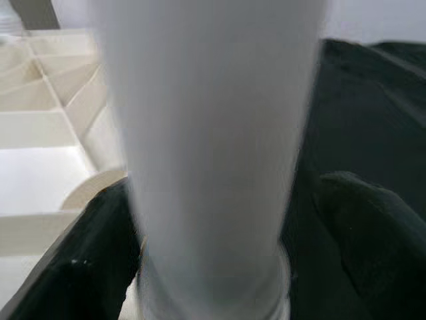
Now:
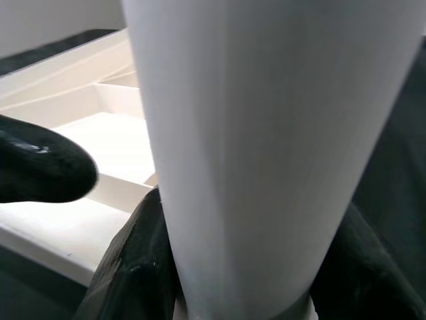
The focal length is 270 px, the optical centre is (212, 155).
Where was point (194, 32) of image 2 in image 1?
out of view
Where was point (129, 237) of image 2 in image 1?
on the gripper
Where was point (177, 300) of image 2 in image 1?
on the gripper
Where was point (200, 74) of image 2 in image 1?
out of view
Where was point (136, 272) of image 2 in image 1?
on the gripper
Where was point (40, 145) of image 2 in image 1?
out of view
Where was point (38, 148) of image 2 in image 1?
out of view
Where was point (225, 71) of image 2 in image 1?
out of view
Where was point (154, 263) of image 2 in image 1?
on the gripper
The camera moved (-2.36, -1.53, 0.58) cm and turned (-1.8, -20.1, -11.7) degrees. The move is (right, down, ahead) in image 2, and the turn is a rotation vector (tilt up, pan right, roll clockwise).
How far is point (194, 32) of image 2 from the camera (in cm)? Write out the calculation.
In image 1: out of view, so can't triangulate
Estimated depth ≈ 4.5 cm
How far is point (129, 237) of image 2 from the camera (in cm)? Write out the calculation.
In image 1: it moves with the camera, so can't triangulate
Estimated depth ≈ 6.1 cm
